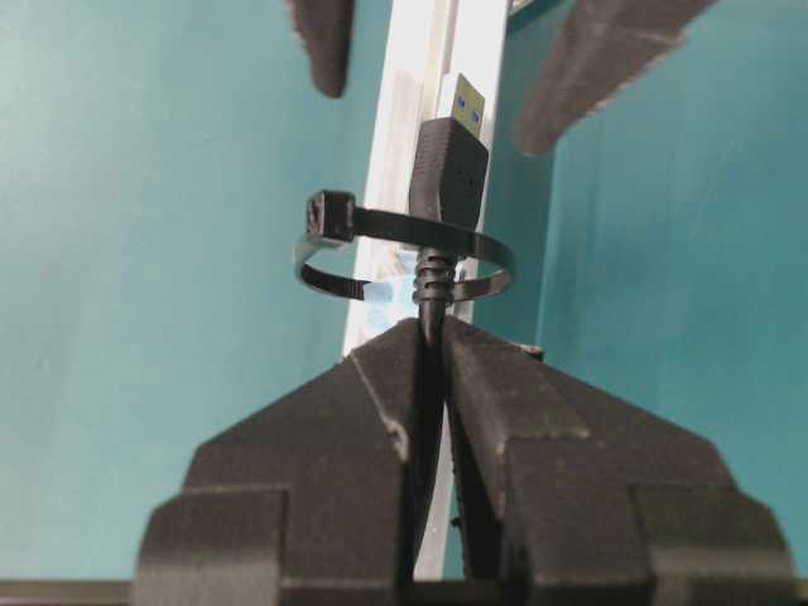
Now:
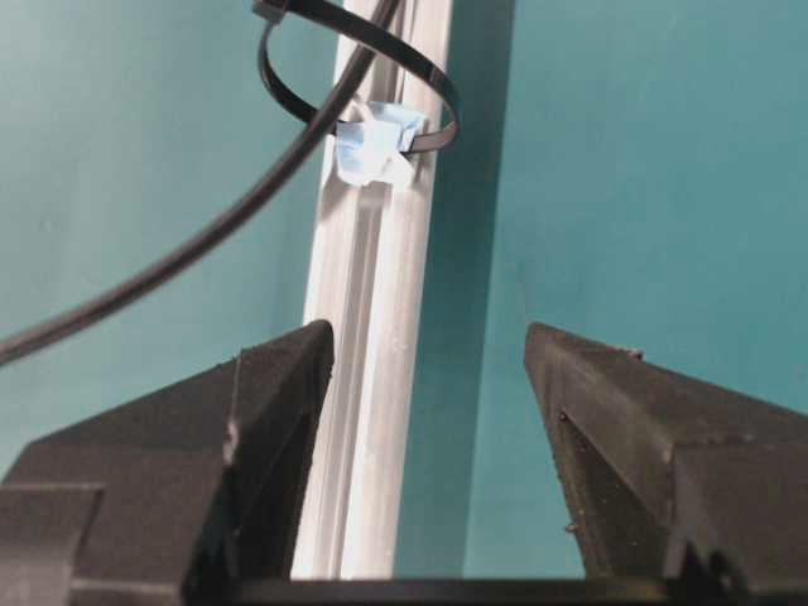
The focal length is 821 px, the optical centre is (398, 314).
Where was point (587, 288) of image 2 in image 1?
hidden
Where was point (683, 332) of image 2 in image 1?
hidden
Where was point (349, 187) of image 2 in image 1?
hidden
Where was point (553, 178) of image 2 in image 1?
[598, 321]
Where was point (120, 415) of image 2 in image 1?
on the gripper
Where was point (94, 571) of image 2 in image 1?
on the gripper
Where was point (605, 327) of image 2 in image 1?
hidden
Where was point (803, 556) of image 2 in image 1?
on the gripper
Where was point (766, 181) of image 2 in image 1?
out of view
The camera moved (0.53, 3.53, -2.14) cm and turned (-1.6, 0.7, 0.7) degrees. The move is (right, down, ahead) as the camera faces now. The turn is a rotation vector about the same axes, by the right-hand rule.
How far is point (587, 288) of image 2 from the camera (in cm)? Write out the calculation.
In image 1: hidden, so can't triangulate
Depth by eye ≈ 23.7 cm
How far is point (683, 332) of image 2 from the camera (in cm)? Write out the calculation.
In image 1: hidden, so can't triangulate
Depth by eye ≈ 23.7 cm
